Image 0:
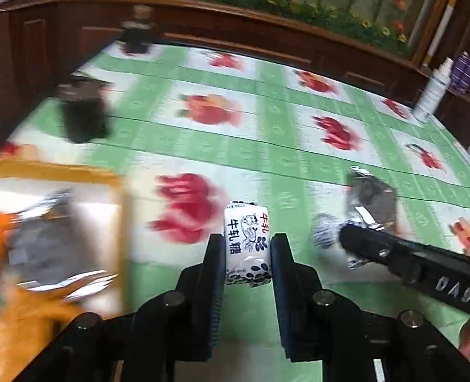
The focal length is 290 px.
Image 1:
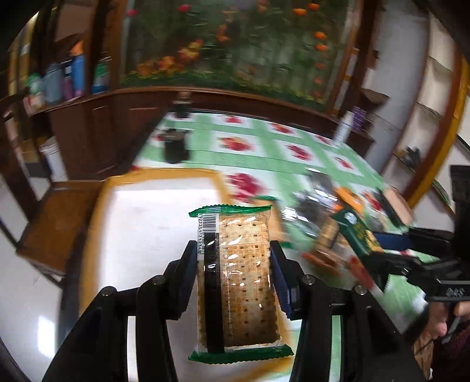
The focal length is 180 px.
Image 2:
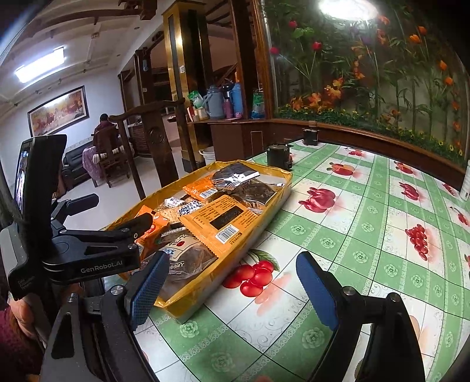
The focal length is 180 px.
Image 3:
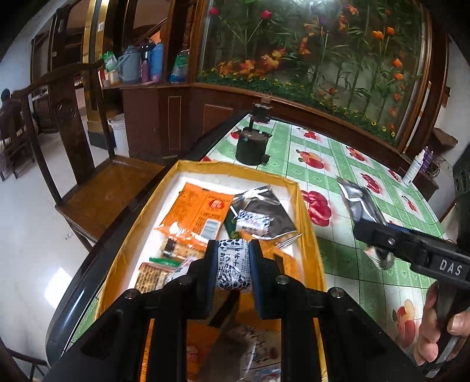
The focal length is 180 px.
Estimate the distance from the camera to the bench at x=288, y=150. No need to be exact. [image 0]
38 centimetres
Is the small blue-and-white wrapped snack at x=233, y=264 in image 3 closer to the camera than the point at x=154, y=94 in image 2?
yes
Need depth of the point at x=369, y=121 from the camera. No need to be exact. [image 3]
104 centimetres
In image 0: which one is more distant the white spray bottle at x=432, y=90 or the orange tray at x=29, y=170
the white spray bottle
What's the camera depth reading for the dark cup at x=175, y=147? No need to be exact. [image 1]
35 centimetres
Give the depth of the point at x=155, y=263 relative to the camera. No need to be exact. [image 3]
16 centimetres
